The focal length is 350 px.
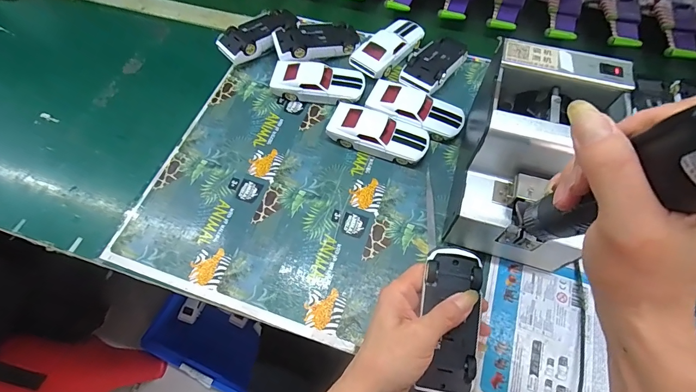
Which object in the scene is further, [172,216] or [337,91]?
[337,91]

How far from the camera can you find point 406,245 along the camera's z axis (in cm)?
40.0

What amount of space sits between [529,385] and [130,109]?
606 mm

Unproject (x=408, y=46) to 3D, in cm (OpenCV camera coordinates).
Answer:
(9.1, -22.5, 51.0)

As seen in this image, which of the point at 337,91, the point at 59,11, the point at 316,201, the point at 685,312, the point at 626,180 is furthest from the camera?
the point at 59,11

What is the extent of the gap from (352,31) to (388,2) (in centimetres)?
8.0

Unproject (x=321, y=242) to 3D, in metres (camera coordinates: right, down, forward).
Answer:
(-0.031, 0.054, 0.406)

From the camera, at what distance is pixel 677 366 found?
17.1 centimetres

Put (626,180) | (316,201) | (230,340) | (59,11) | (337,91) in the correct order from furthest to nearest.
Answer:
(230,340)
(59,11)
(337,91)
(316,201)
(626,180)

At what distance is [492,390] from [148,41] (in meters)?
0.667

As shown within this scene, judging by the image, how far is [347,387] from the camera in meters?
0.285

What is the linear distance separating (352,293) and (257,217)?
0.147 metres

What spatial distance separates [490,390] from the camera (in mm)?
333

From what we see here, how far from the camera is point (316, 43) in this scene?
19.68 inches

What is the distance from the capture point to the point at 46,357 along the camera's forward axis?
0.702m

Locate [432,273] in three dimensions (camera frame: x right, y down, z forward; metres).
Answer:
(0.078, 0.072, 0.320)

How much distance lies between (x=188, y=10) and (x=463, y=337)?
0.652m

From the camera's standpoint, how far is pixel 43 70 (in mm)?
608

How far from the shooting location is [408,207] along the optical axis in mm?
421

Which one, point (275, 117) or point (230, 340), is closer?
point (275, 117)

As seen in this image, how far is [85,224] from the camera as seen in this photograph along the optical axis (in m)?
0.431

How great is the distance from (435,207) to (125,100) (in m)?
0.468

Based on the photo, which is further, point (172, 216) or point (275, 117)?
point (275, 117)
